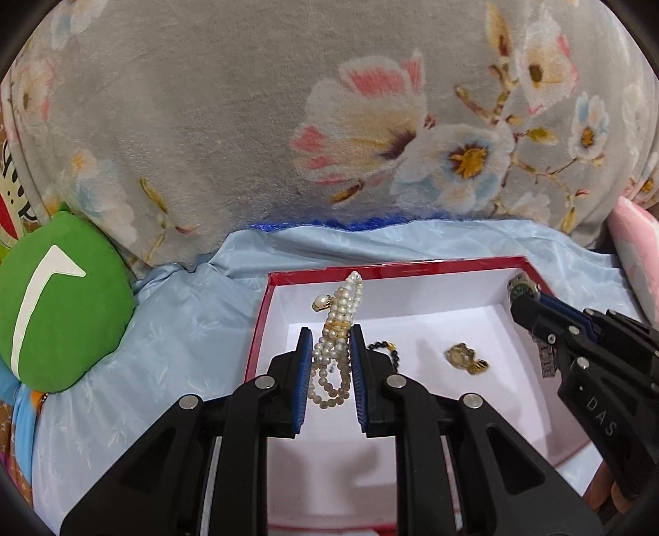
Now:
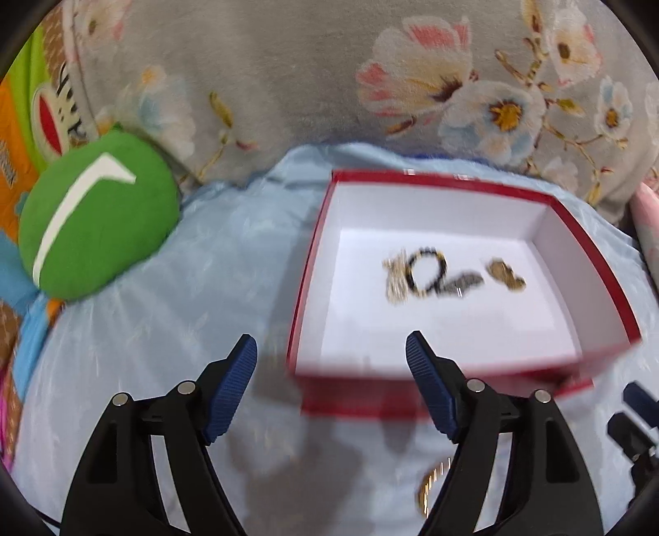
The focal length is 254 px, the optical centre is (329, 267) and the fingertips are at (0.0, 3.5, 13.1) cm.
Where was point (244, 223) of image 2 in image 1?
[194, 320]
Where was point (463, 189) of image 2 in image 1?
[415, 274]
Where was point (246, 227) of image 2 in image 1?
[194, 327]
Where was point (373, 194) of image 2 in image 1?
[315, 292]
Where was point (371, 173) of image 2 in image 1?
[310, 272]
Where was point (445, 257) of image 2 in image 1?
[397, 348]
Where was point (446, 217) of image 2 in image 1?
[398, 303]
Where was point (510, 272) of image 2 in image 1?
[471, 356]
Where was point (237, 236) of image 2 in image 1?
[188, 337]
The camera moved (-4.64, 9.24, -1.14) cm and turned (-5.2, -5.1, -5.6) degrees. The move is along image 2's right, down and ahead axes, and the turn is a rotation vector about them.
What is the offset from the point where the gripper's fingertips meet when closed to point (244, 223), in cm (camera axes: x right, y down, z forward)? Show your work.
Same point in image 1: (194, 320)
Lens distortion: too large to triangulate
Estimated depth ≈ 34.6 cm
Right of the camera ≈ -12.1 cm
Down from the camera ≈ -6.3 cm
Offset = (right, down, depth) - fingertips = (-12.1, -6.3, 34.6) - (0.0, 3.5, 13.1) = (-12.1, -9.8, 21.5) cm
Would the fingertips close on that exact spot? no
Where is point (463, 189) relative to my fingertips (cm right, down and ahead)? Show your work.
Same point in image 1: (415, 274)
Lens distortion: too large to triangulate
Estimated depth ≈ 27.8 cm
Right of the camera ≈ 16.9 cm
Down from the camera ≈ -9.9 cm
Offset = (right, down, depth) - fingertips = (16.9, -9.9, 27.8) - (0.0, 3.5, 13.1) = (16.9, -13.4, 14.7) cm
Would the fingertips close on that exact spot? no
